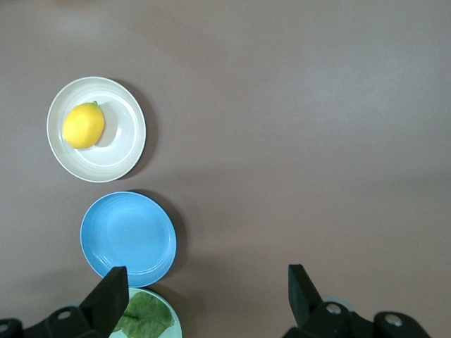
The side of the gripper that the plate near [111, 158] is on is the left.
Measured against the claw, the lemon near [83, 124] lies left.
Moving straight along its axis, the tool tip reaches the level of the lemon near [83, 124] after 324 millimetres.
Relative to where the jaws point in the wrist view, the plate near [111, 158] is 40 millimetres up.
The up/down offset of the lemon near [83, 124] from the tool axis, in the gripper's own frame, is 102 millimetres up.
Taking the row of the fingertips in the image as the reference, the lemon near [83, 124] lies above it.
